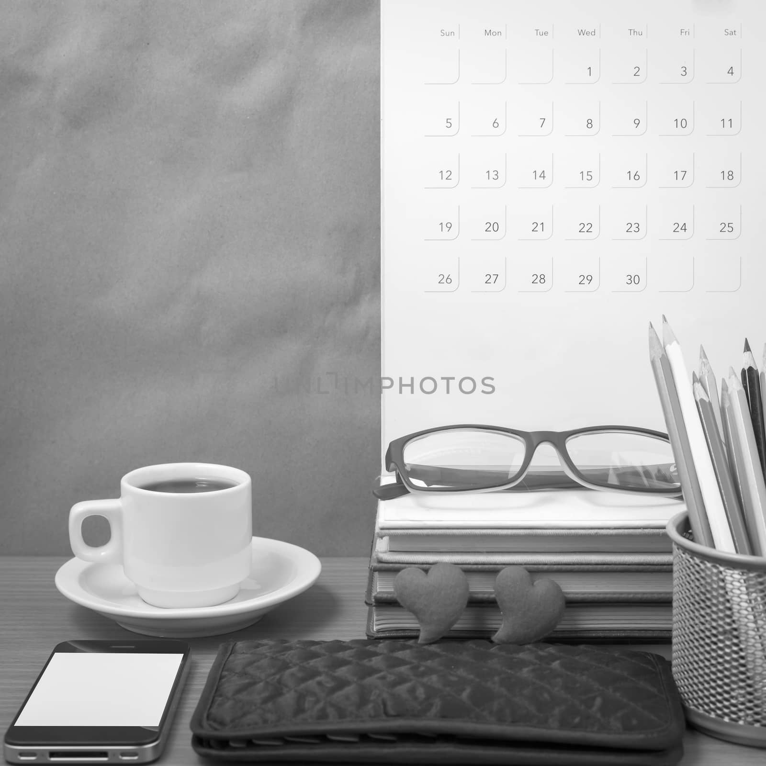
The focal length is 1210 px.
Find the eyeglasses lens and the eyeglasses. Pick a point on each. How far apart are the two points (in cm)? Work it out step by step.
Eyeglasses lens: at (463, 459), depth ≈ 61.4 cm
Eyeglasses: at (515, 457), depth ≈ 58.1 cm
Difference across the image ≈ 2.3 cm
Depth difference = 61.4 − 58.1 = 3.3 cm
Straight-line distance = √(difference across the image² + depth difference²) = √(2.3² + 3.3²) = 4.0 cm
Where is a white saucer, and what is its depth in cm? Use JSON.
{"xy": [218, 620], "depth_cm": 52.3}
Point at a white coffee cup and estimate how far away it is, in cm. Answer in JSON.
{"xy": [174, 535], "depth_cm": 52.3}
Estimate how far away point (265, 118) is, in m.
0.622
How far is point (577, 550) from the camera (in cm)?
51.9
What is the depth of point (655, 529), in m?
0.512
